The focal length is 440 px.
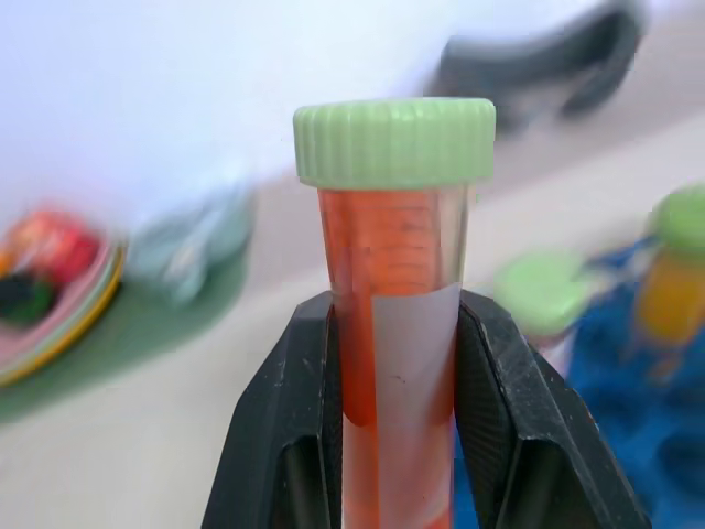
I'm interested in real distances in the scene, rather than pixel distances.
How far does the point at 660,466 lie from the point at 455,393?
0.152m

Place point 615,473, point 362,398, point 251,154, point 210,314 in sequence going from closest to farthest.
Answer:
point 615,473, point 362,398, point 210,314, point 251,154

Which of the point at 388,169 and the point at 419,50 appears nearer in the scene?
the point at 388,169

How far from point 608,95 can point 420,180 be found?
470 millimetres

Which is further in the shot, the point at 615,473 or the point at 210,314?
the point at 210,314

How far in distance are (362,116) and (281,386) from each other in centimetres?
4.1

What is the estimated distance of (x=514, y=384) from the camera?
0.063 metres

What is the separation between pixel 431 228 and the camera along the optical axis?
2.70 inches

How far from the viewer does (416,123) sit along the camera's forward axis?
6.1cm

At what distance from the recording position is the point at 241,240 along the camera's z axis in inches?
18.82

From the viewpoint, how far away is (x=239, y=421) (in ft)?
0.201

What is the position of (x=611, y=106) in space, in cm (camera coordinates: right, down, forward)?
(26.2, -16.2, 43.6)

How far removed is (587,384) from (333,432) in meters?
0.194

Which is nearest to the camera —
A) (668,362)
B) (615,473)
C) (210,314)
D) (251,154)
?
(615,473)

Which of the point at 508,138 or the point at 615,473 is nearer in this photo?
the point at 615,473

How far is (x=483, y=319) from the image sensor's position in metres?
0.076

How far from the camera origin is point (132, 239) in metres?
0.517

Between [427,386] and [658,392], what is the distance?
17.9cm

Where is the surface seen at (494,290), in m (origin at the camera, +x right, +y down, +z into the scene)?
(0.057, 0.010, 0.177)

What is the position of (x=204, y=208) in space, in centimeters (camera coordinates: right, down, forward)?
(-17.2, -6.7, 50.4)

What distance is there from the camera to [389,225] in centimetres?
6.9

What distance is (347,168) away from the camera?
0.211ft
